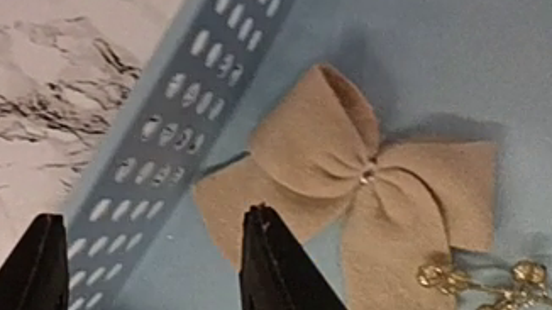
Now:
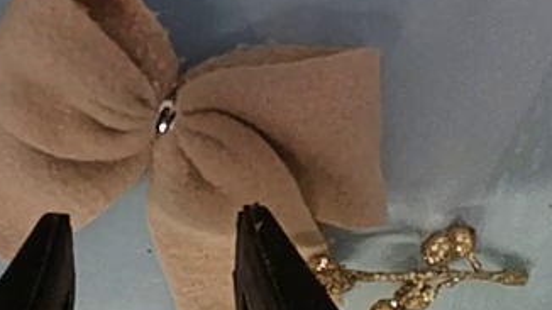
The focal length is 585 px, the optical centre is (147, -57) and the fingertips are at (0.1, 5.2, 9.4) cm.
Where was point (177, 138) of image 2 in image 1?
[374, 185]
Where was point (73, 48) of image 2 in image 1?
[327, 122]
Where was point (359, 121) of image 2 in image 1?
[481, 186]
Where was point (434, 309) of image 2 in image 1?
out of view
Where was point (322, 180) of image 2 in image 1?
[455, 220]
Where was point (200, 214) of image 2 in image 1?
[378, 239]
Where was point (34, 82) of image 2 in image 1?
[297, 141]
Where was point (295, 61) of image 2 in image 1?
[449, 144]
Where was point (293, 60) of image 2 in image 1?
[448, 143]
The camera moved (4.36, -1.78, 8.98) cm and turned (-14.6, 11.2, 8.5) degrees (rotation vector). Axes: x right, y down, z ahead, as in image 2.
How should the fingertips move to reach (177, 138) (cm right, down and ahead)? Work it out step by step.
Match in image 1: (374, 185)
Lens distortion: too large to triangulate
Depth by eye ≈ 12.4 cm
Right of the camera ≈ 0.7 cm
Down from the camera ≈ 4.3 cm
From the fingertips = (right, down, depth) − fingertips = (0.7, 4.3, 12.4) − (0.1, 5.2, 9.4) = (0.6, -0.9, 3.0) cm
If I closed now, would that point be between the fingertips? no
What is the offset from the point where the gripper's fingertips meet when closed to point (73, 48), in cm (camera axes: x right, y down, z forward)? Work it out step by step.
Match in image 1: (327, 122)
Lens distortion: too large to triangulate
Depth by eye ≈ 11.7 cm
Right of the camera = (x − centre x) × depth ÷ focal length = (73 − 147) × 11.7 ÷ 585 = -1.5 cm
Down from the camera = (y − centre y) × depth ÷ focal length = (48 − (-57)) × 11.7 ÷ 585 = 2.1 cm
From the fingertips = (right, down, depth) − fingertips = (-1.5, 2.1, 11.7) − (0.1, 5.2, 9.4) = (-1.6, -3.1, 2.3) cm
If I closed now, would that point be between the fingertips? no
